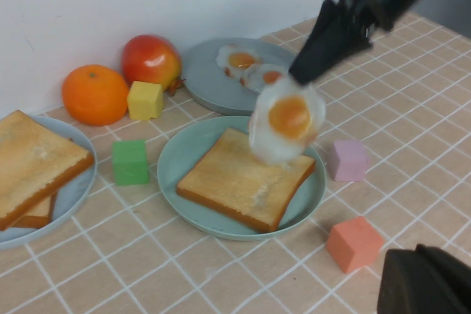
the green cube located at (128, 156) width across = 0.036 m
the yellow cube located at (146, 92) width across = 0.044 m
